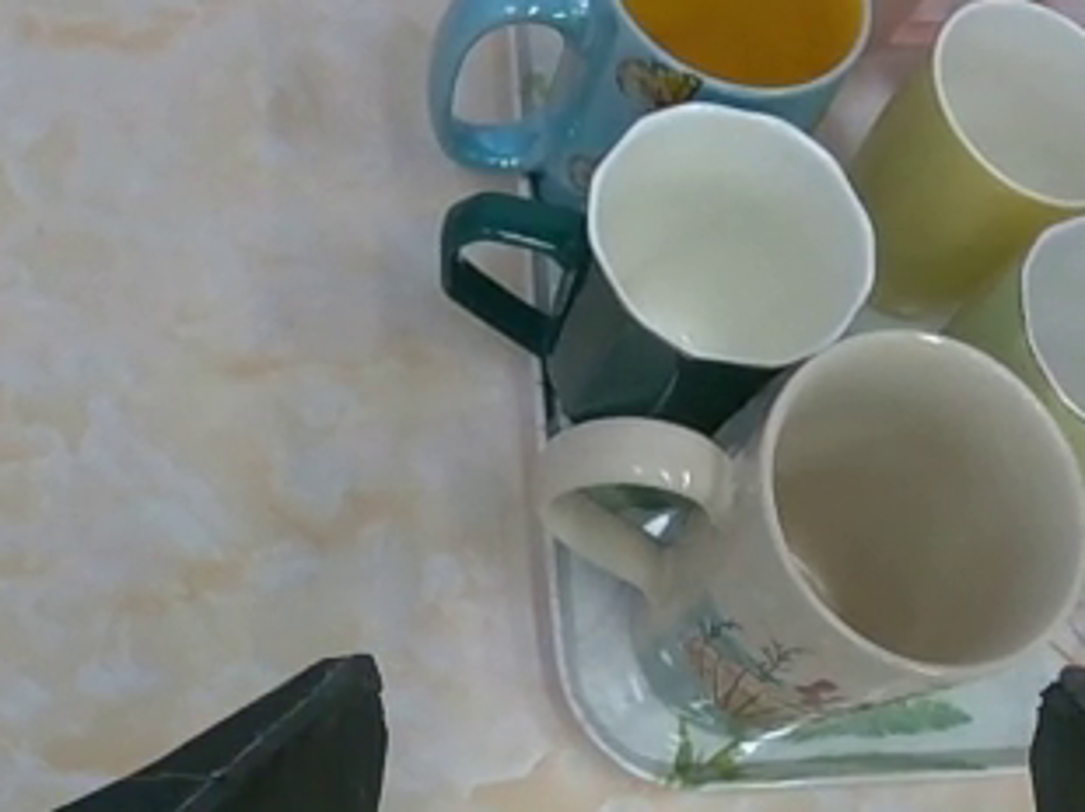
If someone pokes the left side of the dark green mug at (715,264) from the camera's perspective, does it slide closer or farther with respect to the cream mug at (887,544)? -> closer
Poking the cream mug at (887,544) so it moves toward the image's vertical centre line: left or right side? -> right
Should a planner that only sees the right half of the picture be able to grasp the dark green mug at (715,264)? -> yes
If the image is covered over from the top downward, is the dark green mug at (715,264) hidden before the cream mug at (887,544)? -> yes
